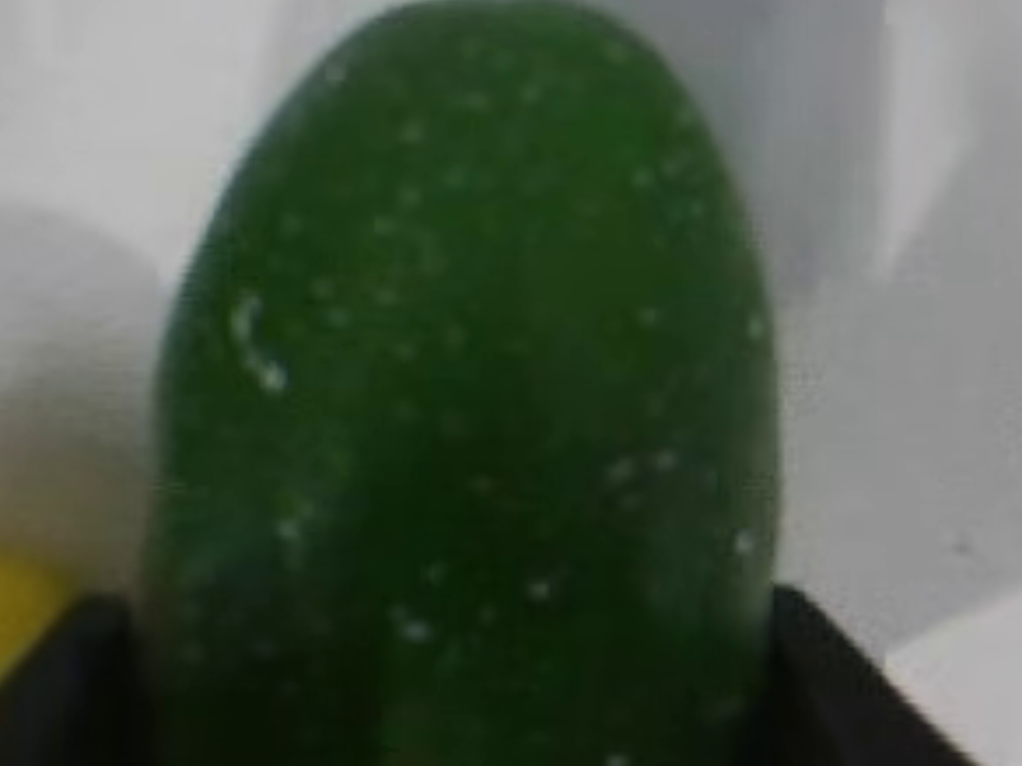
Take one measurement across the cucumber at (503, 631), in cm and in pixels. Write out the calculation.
True size ≈ 3.7 cm
Endpoints: (144, 618), (763, 641)
Apparent size = sqrt((763 - 144)^2 + (641 - 618)^2) = 619 px
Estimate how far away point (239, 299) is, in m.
0.10
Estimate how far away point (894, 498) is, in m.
0.12
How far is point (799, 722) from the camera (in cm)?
9.8
